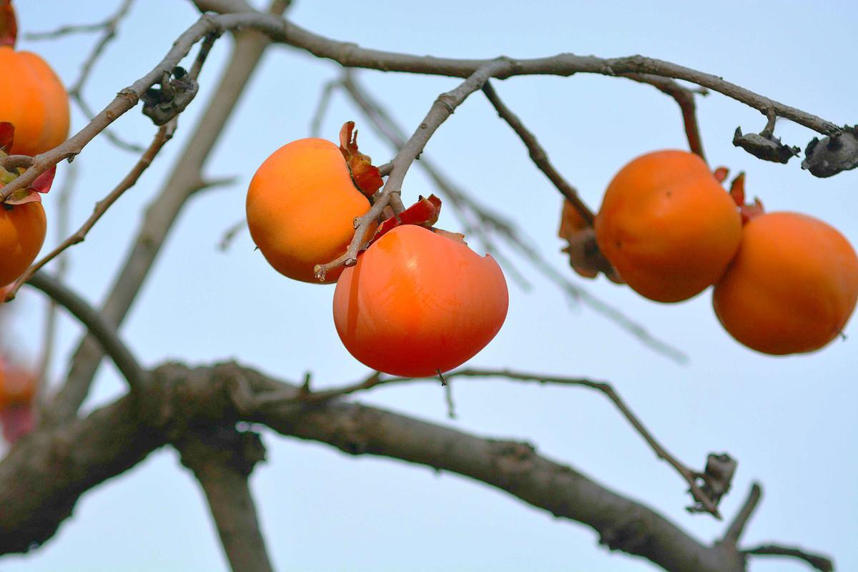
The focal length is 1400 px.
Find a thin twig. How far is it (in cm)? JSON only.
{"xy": [539, 379], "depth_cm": 71.4}
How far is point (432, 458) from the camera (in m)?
0.787
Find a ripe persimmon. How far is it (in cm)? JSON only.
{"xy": [420, 304], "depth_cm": 50.1}
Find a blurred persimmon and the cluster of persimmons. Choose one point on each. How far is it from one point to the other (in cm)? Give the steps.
Blurred persimmon: pixel (668, 226), depth ≈ 61.9 cm
Cluster of persimmons: pixel (389, 276), depth ≈ 50.0 cm
Offset across the image ≈ 12.2 cm
Depth offset = 61.9 − 50.0 = 11.9 cm
Distance = √(offset across the image² + depth offset²) = √(12.2² + 11.9²) = 17.0 cm
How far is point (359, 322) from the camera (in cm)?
50.7
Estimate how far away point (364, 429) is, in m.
0.787
